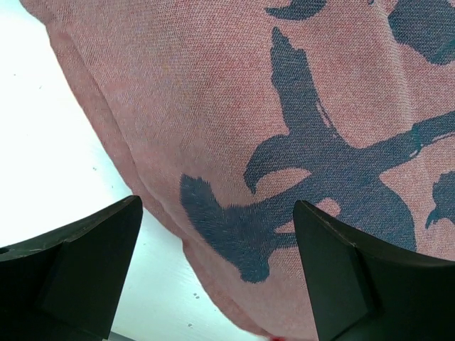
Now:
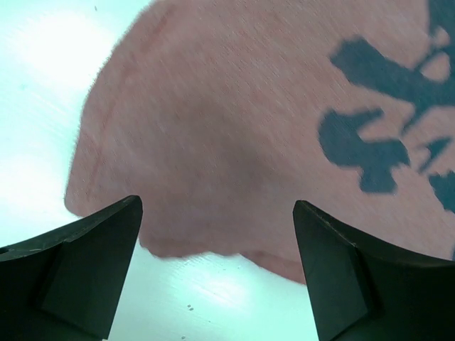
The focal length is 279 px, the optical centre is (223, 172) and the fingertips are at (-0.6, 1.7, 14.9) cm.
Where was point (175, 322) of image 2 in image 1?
[182, 310]
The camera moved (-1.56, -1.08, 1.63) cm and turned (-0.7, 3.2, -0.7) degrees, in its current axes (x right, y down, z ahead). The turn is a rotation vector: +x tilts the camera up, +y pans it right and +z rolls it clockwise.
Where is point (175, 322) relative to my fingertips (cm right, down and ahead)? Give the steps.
In image 1: (182, 310)
Lens distortion: small, but the shift is too small to rely on once the turn is undone
Depth by eye ≈ 31.7 cm
Right of the camera ≈ -5.5 cm
Down from the camera ≈ 17.3 cm
Offset = (right, down, depth) - fingertips = (-5.5, 17.3, 31.7) - (-0.6, 1.7, 14.9) = (-4.9, 15.6, 16.8) cm
Would closing now pinch that exact spot? no
